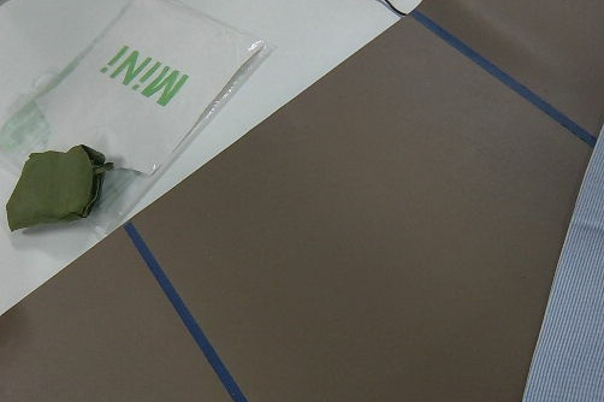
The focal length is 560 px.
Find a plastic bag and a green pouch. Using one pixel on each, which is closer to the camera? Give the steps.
Plastic bag: at (155, 78), depth: about 83.3 cm
Green pouch: at (59, 187), depth: about 72.6 cm
Compare the depths: 72.6 < 83.3
Closer to the camera: green pouch
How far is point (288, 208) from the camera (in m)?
0.565
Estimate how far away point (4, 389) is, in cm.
54.3
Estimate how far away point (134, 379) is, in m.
0.519
